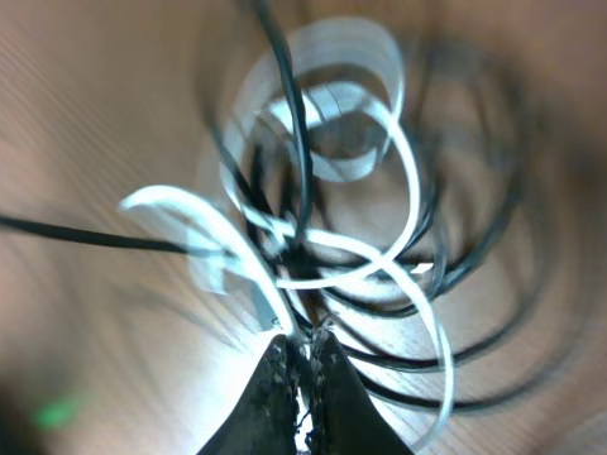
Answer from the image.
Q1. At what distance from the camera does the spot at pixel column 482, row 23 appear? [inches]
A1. ~7.8 inches

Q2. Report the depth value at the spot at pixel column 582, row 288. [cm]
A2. ~18.5 centimetres

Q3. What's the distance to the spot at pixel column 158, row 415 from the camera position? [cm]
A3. ~27.8 centimetres

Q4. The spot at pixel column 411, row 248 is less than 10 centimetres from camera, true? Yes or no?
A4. No

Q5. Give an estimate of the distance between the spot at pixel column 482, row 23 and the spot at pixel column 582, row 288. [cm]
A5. ~13.3 centimetres

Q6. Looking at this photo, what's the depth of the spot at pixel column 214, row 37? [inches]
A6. ~9.9 inches

